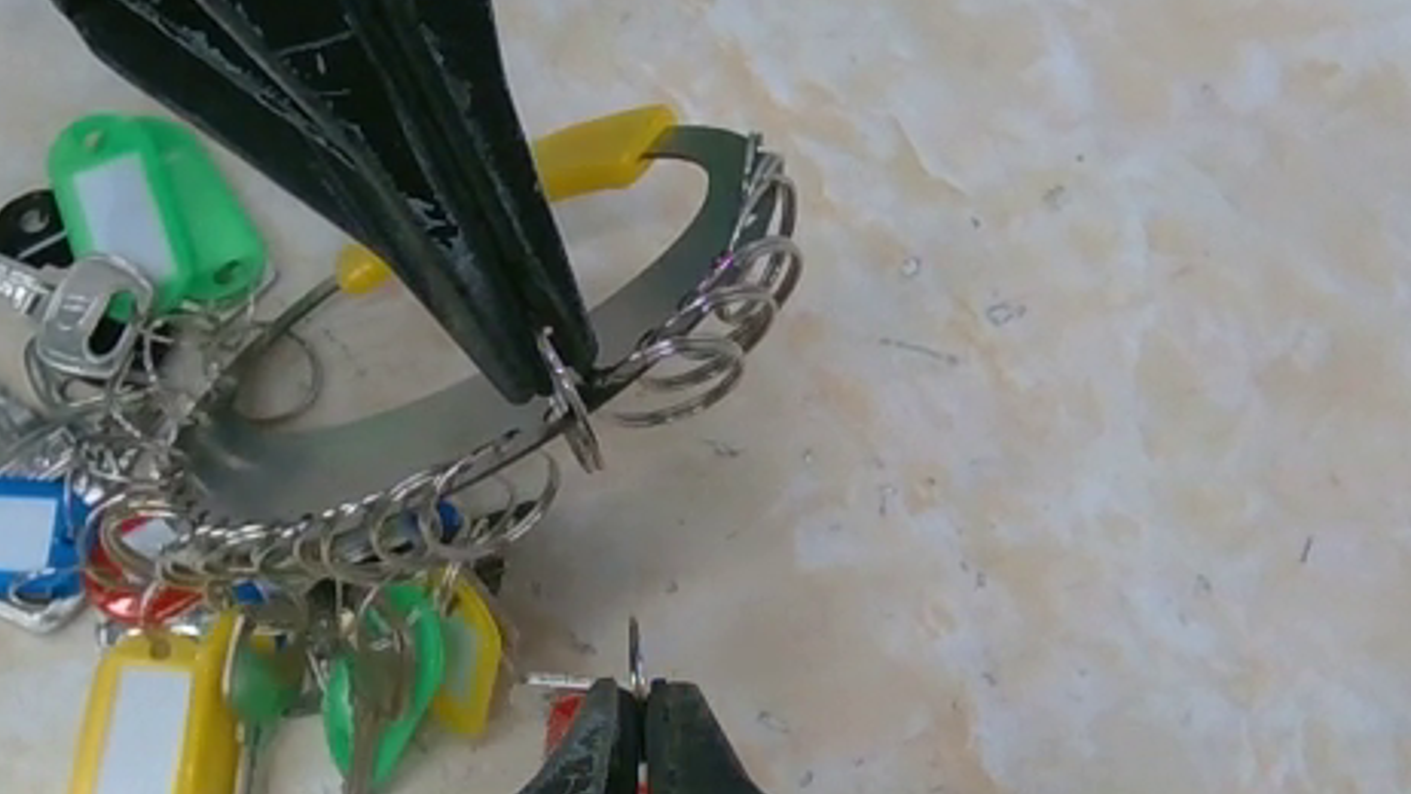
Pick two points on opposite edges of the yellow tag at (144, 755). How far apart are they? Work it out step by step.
Physical size ≈ 2.9 cm
Endpoints: (77, 746), (234, 767)
Size in pixels = √((234 − 77)² + (767 − 746)²) = 158 px
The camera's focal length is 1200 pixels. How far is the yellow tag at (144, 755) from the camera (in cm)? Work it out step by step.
Depth = focal length × physical size / size in pixels = 1200 × 2.9 / 158 = 22.0 cm
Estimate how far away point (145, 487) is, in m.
0.220
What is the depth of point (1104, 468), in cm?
28.0
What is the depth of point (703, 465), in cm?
26.1
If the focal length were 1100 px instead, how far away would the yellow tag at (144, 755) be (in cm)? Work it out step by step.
Depth = focal length × physical size / size in pixels = 1100 × 2.9 / 158 = 20.2 cm
